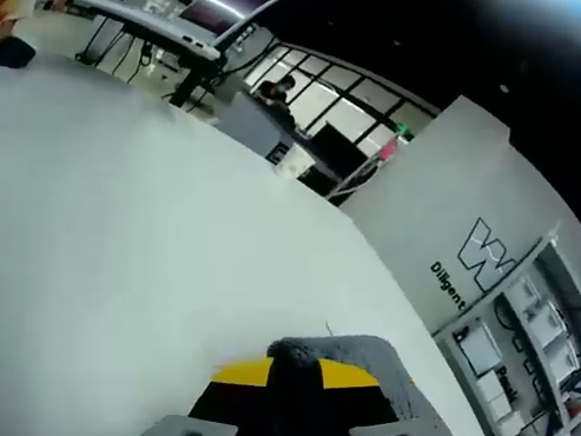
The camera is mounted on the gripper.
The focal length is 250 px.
Operator: I need the actual distance from the spot at (457, 96) to the spot at (90, 129), not the on-screen one. In feet, please. A rough figure will do. Don't use digits.
Robot: Eleven feet.
Operator: Find the distance between the spot at (481, 279) and the camera. In feet, please. A rough figure will do. Don't use digits.
Robot: Six feet.
Operator: Under 1 foot from the camera, the spot at (90, 129)? Reply YES or NO.
Robot: YES.
Operator: If you measured from the camera, would the spot at (230, 325) or the spot at (347, 213) be closer?
Robot: The spot at (230, 325).
Operator: Depth reading at the spot at (389, 176) (feet)? A rough figure will do. Don't use digits.
Robot: Eight feet.
Operator: which is deeper the spot at (457, 96) or the spot at (113, 376)
Robot: The spot at (457, 96).
Operator: How far do you reckon the spot at (389, 176) is from the spot at (347, 213) (feet)? A rough figure will do. Don't use digits.
Robot: Two feet.
